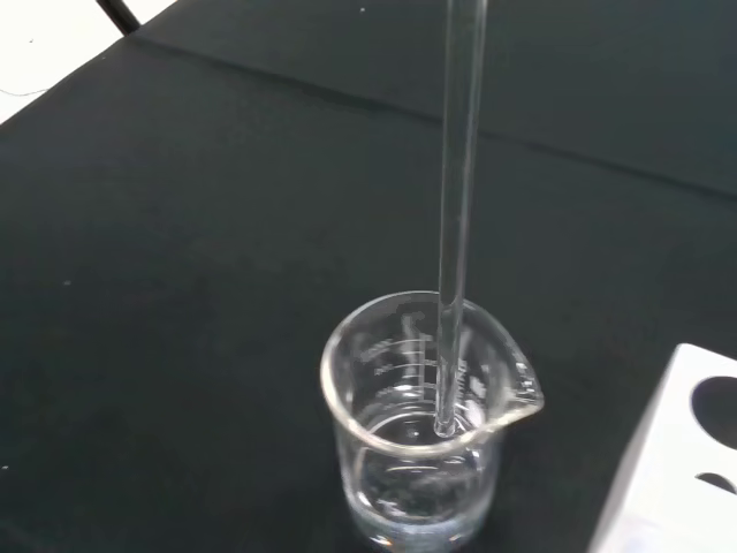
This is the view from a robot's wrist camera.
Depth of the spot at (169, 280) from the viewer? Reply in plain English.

Close to 0.400 m.

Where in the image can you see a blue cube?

I don't see the blue cube anywhere in the frame.

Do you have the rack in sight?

yes

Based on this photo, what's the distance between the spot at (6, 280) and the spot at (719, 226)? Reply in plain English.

0.410 m or so.

